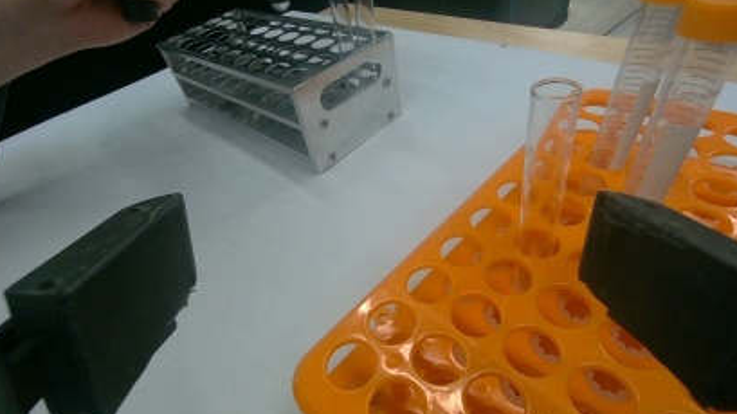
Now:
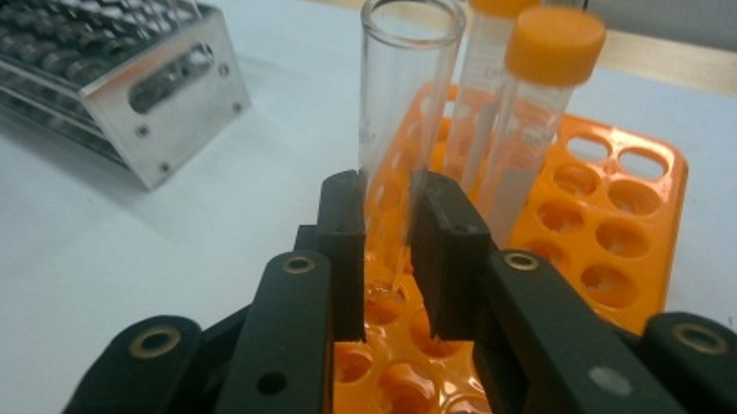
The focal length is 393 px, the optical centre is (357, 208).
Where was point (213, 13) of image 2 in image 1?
[386, 35]
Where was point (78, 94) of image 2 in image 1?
[289, 88]
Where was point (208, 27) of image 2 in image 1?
[381, 46]
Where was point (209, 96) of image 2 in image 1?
[373, 102]
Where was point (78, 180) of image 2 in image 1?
[264, 164]
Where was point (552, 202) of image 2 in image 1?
[707, 180]
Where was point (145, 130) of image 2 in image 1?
[325, 123]
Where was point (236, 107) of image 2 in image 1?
[390, 115]
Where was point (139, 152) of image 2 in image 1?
[319, 140]
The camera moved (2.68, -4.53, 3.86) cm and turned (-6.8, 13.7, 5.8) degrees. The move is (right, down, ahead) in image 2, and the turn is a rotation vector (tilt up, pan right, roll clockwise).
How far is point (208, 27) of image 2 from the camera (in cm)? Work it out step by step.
Same point in image 1: (381, 46)
Lens distortion: small
With the camera's turn undone = (381, 46) rotated by (6.8, -13.7, -5.8) degrees = (264, -13)
Shift in x = 264 - 208 = 56 px
Pixels from centre = 264 - 357 = -93 px
Depth = (focal length * move right - pixels from centre * move ahead) / shift = (393 * 2.68 - (-93) * 3.86) / 56 = (1053.24 - (-358.98)) / 56 = 1412.22 / 56 = 25.2 cm
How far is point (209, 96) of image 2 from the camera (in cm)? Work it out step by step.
Same point in image 1: (373, 102)
Lens distortion: small
With the camera's turn undone = (373, 102) rotated by (6.8, -13.7, -5.8) degrees = (263, 51)
Shift in x = 263 - 209 = 54 px
Pixels from centre = 263 - 357 = -94 px
Depth = (focal length * move right - pixels from centre * move ahead) / shift = (393 * 2.68 - (-94) * 3.86) / 54 = (1053.24 - (-362.84)) / 54 = 1416.08 / 54 = 26.2 cm
